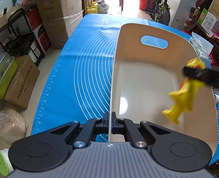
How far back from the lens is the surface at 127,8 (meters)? 1.583
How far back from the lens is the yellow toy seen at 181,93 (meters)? 0.135
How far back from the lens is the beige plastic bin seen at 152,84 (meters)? 0.266
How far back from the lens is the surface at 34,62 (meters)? 0.803
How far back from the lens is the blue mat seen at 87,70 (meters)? 0.287
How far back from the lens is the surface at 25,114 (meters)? 0.638
